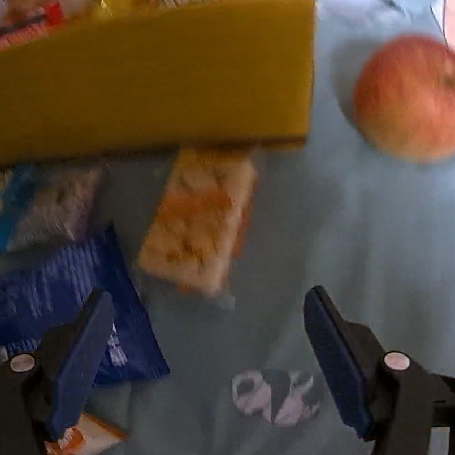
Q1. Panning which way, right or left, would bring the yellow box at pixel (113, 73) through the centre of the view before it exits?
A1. left

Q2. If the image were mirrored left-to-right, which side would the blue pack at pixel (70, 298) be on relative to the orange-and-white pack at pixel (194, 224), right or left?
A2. right

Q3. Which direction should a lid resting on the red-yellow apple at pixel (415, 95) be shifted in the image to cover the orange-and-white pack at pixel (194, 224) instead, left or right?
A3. left

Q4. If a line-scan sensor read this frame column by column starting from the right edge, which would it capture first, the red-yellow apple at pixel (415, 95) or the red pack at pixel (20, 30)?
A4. the red-yellow apple

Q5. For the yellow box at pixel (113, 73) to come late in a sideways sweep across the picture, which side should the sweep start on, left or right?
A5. right

